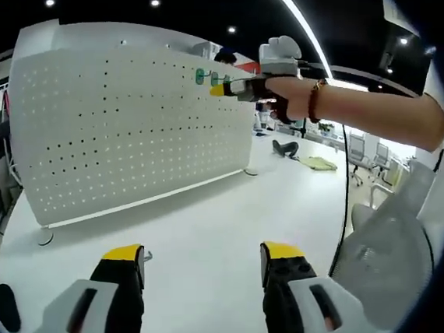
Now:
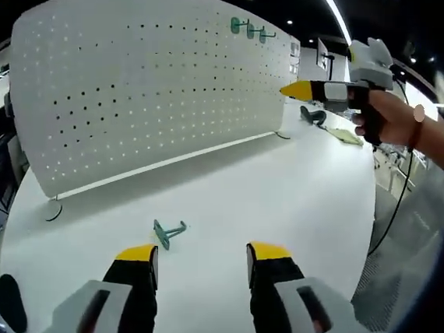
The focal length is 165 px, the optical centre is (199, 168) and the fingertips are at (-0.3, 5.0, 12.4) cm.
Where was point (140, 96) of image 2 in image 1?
[118, 148]
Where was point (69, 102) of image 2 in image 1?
[59, 149]
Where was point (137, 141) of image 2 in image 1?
[114, 185]
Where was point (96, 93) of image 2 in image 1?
[82, 144]
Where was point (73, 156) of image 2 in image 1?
[63, 194]
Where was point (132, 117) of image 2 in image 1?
[112, 165]
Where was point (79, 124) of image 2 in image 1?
[68, 168]
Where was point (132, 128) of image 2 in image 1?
[110, 174]
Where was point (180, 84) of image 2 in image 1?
[151, 136]
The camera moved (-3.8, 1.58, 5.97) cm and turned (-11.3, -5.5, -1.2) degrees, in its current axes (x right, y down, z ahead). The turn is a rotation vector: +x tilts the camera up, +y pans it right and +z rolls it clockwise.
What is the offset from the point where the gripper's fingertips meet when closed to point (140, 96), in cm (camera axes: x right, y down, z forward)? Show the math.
In image 1: (118, 148)
Lens distortion: too large to triangulate
Depth ≈ 25.5 cm
Right of the camera ≈ -10.3 cm
Down from the camera ≈ -12.5 cm
Offset = (right, down, depth) - fingertips = (-10.3, -12.5, 25.5) - (-0.3, 5.0, 12.4) = (-10.0, -17.5, 13.1) cm
Is that point where the fingertips would close? no
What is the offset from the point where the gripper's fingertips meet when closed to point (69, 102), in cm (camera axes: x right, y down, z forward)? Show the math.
In image 1: (59, 149)
Lens distortion: too large to triangulate
Depth ≈ 18.6 cm
Right of the camera ≈ -20.7 cm
Down from the camera ≈ -10.6 cm
Offset = (right, down, depth) - fingertips = (-20.7, -10.6, 18.6) - (-0.3, 5.0, 12.4) = (-20.4, -15.6, 6.2) cm
Is that point where the fingertips would close? no
